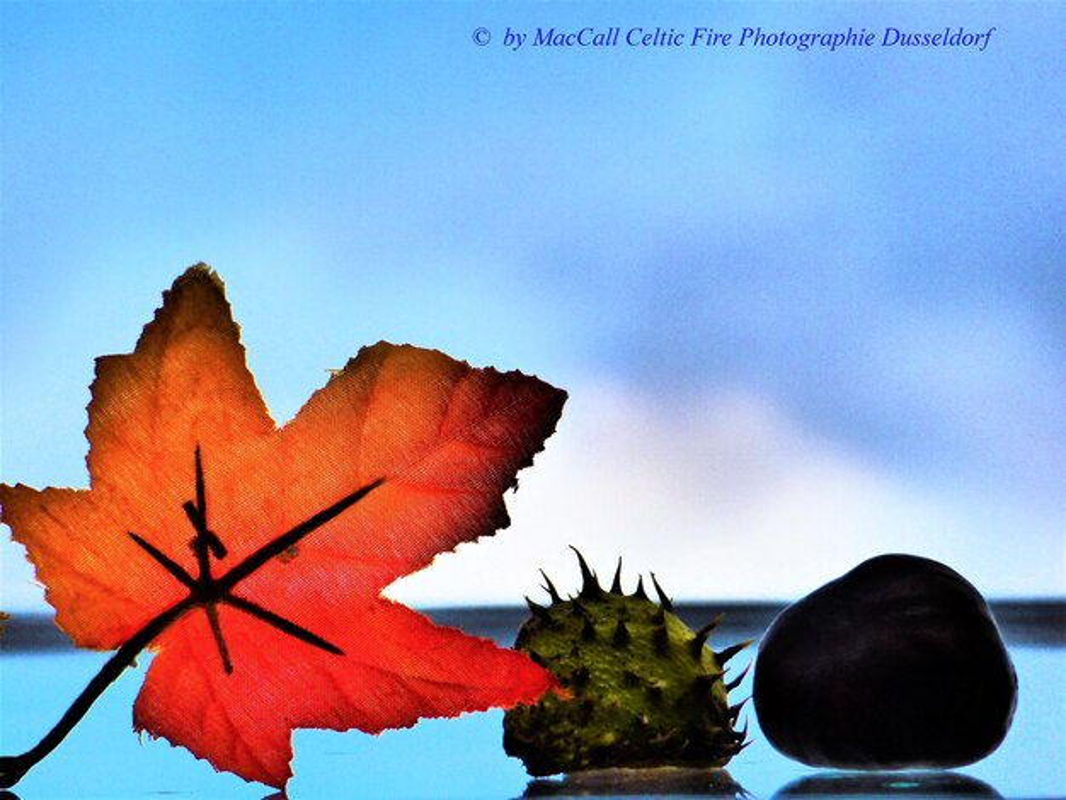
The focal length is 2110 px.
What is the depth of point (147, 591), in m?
0.25
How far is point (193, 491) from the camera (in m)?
0.25
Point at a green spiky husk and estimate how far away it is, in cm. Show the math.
Location: (620, 686)
Edge pixels: (515, 645), (736, 712)
Apparent span = √((736 − 515)² + (712 − 645)²) = 231 px
Actual span ≈ 3.1 cm
Depth = focal length × actual span ÷ apparent span = 2110 × 3.1 ÷ 231 = 28.3 cm
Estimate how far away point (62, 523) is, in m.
0.25
